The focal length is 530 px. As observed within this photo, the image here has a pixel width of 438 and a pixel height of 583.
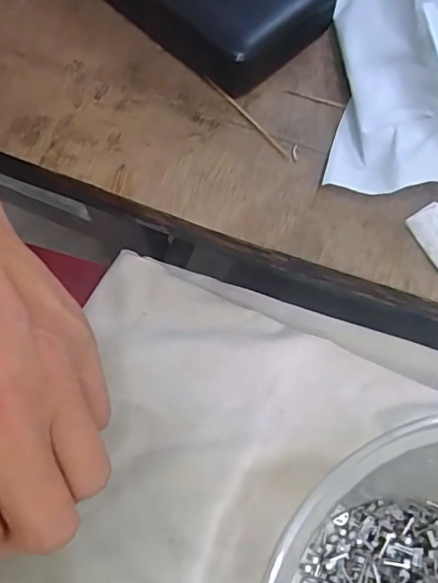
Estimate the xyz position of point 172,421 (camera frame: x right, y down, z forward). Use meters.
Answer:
(-0.019, 0.052, 0.211)

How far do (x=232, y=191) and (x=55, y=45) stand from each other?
0.371 ft

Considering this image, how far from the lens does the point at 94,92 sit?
24.6 cm

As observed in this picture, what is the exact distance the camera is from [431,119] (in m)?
0.229

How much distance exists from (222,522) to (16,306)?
10.9cm

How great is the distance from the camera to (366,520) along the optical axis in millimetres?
204

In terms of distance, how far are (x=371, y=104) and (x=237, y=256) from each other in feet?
0.285

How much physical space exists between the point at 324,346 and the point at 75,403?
10.8 cm

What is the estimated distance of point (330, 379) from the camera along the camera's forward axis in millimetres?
218

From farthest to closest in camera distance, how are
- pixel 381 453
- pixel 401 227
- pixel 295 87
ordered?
pixel 295 87, pixel 401 227, pixel 381 453

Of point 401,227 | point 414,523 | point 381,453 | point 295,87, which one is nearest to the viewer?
point 381,453

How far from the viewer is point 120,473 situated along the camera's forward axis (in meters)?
0.203

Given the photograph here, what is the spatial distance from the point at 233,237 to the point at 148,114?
72 mm

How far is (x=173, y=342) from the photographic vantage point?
0.227 m

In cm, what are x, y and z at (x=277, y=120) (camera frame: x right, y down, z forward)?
(2.6, -7.7, 24.2)

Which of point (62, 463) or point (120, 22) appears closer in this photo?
point (62, 463)

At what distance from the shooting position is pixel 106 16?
0.265 m

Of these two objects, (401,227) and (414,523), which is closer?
(414,523)

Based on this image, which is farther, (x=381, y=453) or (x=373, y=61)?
(x=373, y=61)

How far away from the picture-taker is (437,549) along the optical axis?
0.646ft

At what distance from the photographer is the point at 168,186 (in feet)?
0.743

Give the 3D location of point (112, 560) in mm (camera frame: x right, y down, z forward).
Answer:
(-39, 99, 192)

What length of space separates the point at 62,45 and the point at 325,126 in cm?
12.9
